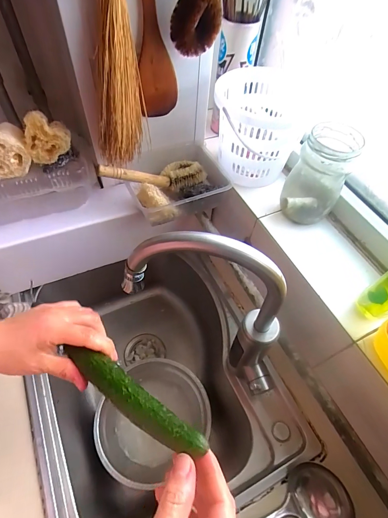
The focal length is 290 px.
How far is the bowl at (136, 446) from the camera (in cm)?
68.0
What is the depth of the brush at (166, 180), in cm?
56.2
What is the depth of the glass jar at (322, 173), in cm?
48.5
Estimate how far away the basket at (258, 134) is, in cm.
55.3
